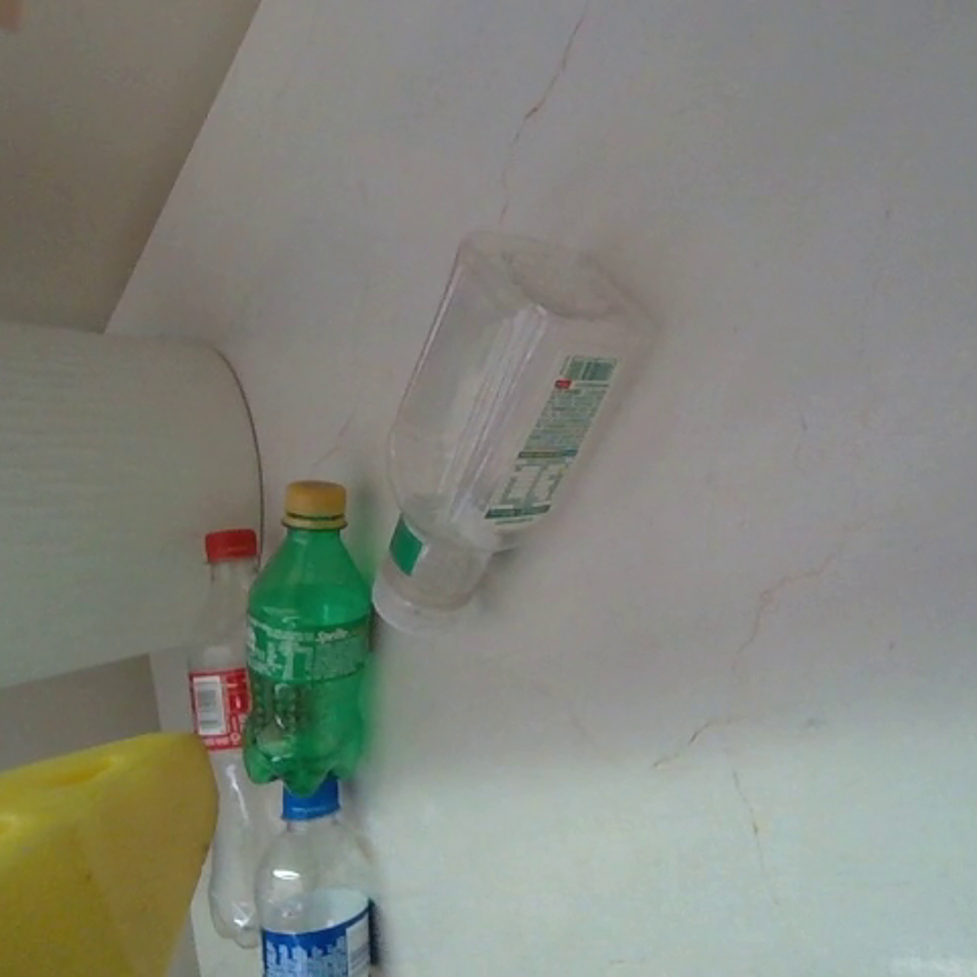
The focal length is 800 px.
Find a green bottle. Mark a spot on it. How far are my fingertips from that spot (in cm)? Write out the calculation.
Where the fingertips would meet: pixel (599, 774), depth ≈ 9.4 cm
Green bottle: pixel (310, 642), depth ≈ 40.5 cm
Ahead = object depth - fingertip depth = 40.5 - 9.4 = 31.1 cm
Right of the fingertips ≈ -14.3 cm
Down from the fingertips ≈ 4.4 cm
Distance = √(ahead² + right² + down²) = √(31.1² + (-14.3)² + 4.4²) = 34.5 cm
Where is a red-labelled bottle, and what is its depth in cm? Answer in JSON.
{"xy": [218, 695], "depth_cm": 45.9}
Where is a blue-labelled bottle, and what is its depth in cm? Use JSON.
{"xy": [312, 904], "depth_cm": 42.4}
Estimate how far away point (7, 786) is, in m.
0.077
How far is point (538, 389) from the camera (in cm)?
25.6
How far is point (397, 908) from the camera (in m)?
0.431
